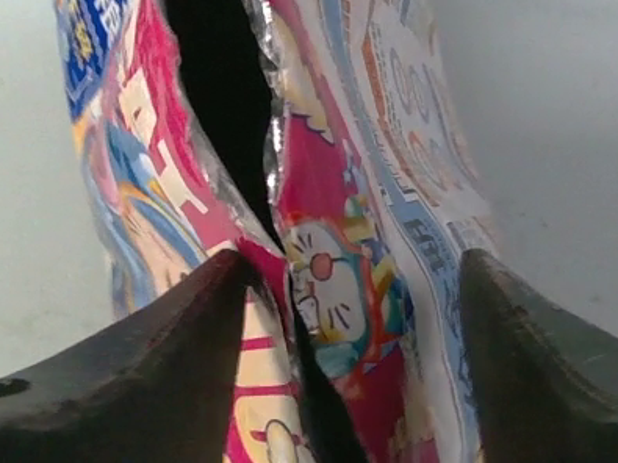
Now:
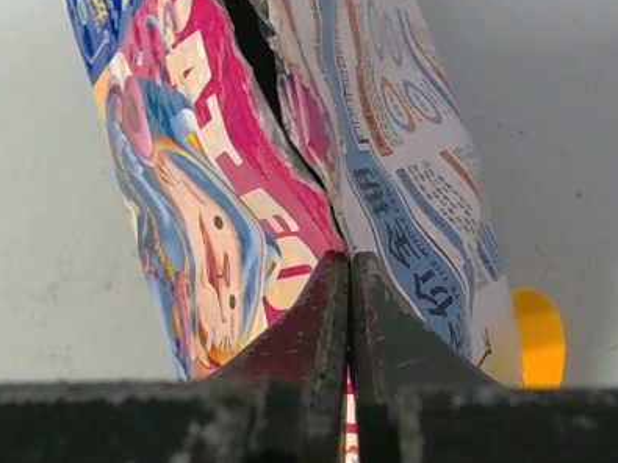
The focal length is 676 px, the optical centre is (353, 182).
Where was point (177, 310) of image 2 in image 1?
hidden
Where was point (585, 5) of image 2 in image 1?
out of view
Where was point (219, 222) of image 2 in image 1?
hidden
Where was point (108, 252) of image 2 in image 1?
[94, 290]
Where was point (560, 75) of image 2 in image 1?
[590, 171]
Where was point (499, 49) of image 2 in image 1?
[531, 135]
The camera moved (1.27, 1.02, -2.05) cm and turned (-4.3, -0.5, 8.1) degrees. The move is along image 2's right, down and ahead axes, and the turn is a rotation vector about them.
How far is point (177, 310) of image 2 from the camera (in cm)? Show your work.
In image 1: hidden, so can't triangulate
Depth ≈ 26.9 cm
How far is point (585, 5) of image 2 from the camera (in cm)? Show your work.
In image 1: out of view, so can't triangulate
Depth ≈ 46.5 cm
